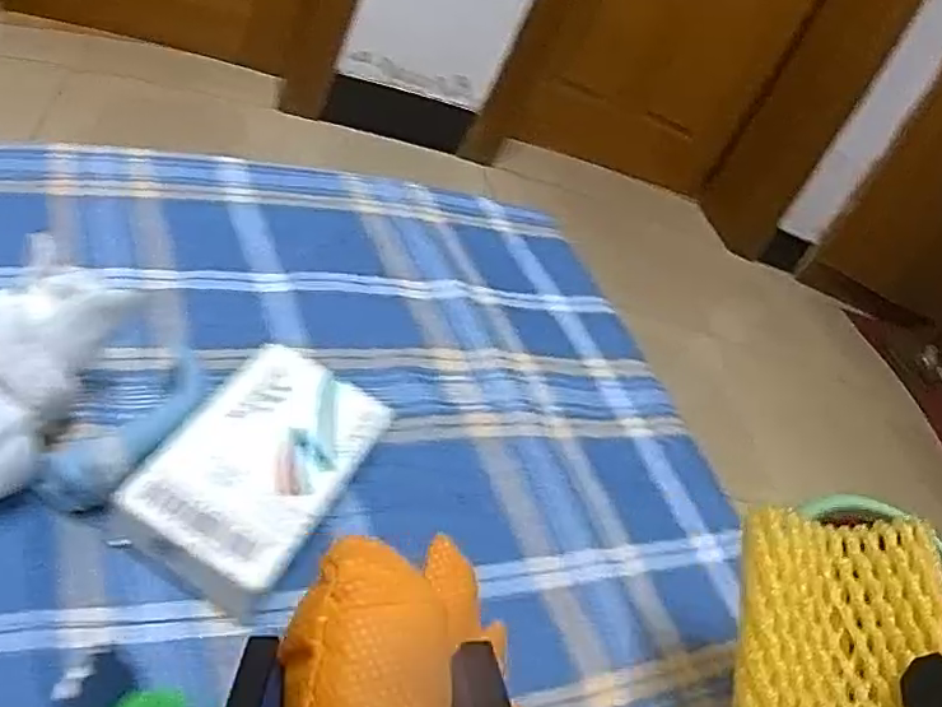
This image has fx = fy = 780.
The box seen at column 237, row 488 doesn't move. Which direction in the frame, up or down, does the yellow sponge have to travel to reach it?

up

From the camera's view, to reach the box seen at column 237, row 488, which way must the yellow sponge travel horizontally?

left

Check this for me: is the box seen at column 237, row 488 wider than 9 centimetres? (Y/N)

N

